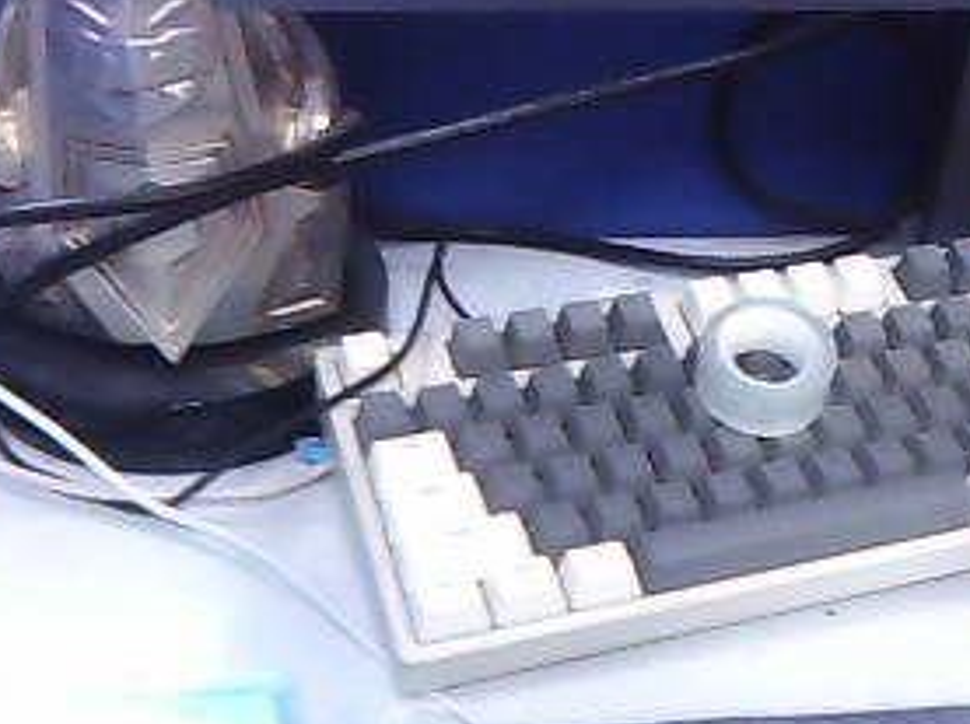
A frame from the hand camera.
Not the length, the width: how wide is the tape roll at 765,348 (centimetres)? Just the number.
4.7
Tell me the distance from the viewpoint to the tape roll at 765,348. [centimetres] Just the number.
53.8
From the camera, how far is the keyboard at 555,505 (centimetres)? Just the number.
50.0
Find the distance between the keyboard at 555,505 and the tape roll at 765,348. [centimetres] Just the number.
9.4
